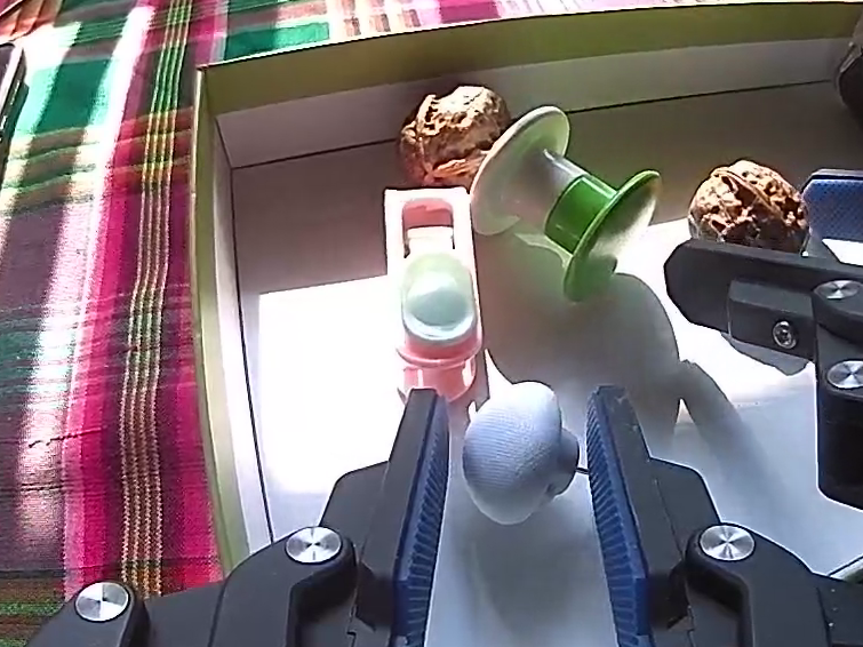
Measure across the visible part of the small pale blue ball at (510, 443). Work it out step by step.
Real size ≈ 2.1 cm
Edge pixels: (482, 405), (552, 500)
Size in pixels = √((552 − 482)² + (500 − 405)²) = 118 px
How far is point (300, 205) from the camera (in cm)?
17.5
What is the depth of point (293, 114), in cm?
17.4
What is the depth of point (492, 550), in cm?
12.5
